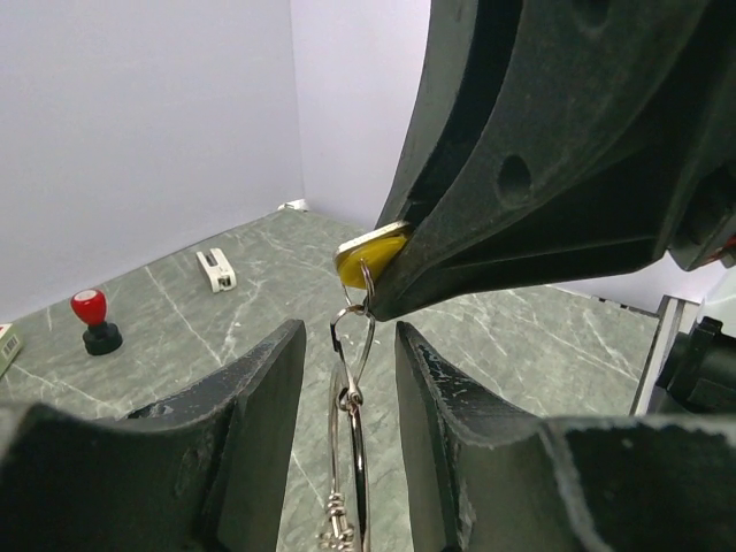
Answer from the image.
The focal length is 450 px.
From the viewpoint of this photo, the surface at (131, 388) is 49.4 cm away.
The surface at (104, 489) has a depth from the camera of 4.5 cm.
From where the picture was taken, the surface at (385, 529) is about 35.6 cm away.
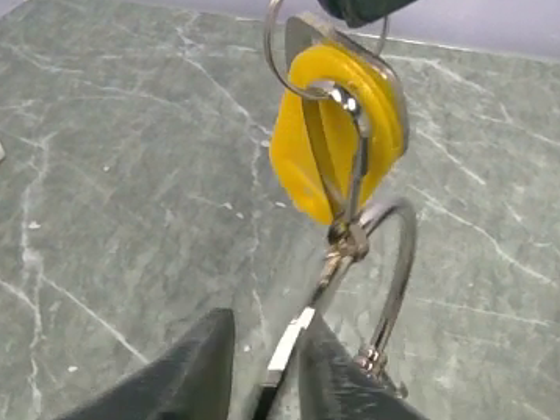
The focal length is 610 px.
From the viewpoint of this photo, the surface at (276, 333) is 12.3 cm away.
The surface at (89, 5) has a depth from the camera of 72.9 cm.
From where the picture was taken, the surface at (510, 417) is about 32.9 cm away.
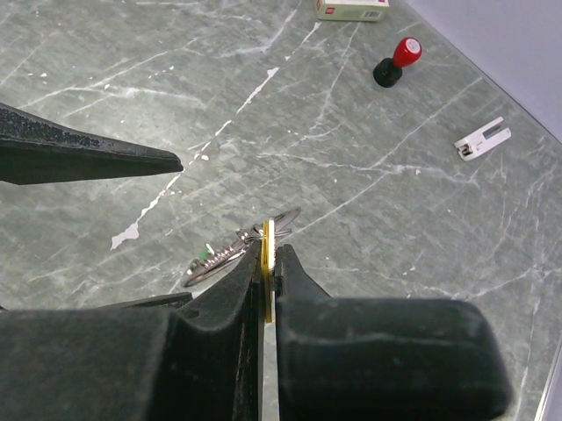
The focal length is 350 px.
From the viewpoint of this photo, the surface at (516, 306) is 52.3 cm away.
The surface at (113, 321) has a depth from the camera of 3.8 cm.
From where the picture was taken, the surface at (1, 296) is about 33.9 cm away.
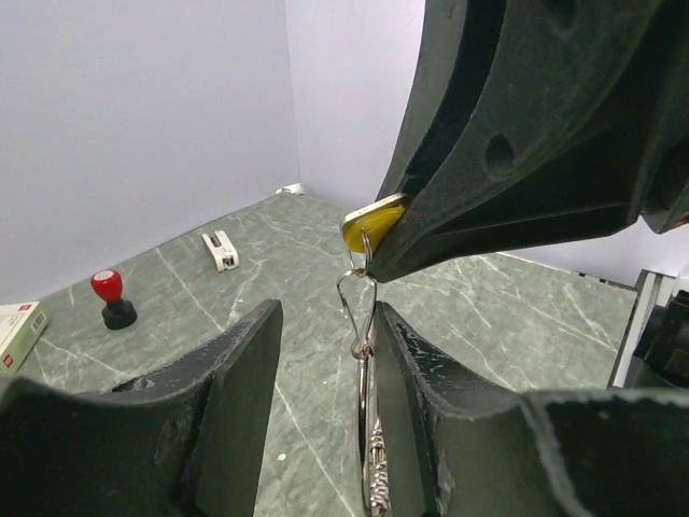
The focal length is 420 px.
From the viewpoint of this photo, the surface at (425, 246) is 12.1 cm away.
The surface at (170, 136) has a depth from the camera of 73.6 cm.
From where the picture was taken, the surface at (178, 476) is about 6.3 cm away.
